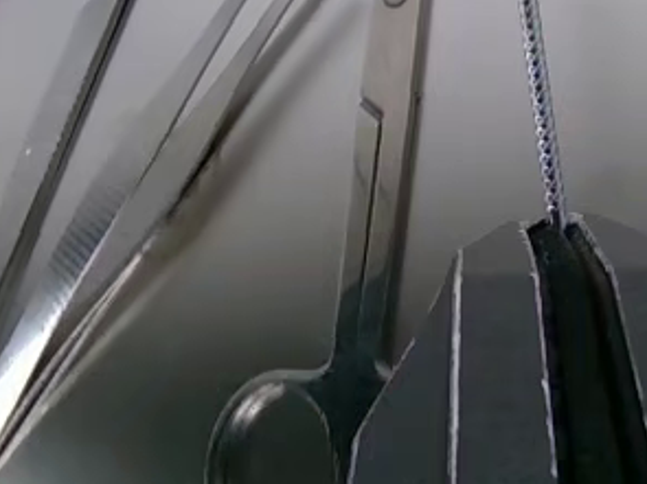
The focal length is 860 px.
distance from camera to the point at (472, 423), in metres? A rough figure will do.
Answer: 0.06 metres
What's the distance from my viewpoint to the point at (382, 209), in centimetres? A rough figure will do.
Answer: 13 centimetres
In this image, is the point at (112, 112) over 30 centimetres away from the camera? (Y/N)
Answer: N
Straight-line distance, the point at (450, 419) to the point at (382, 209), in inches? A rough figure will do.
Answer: 3 inches
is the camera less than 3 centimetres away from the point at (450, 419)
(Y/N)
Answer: N
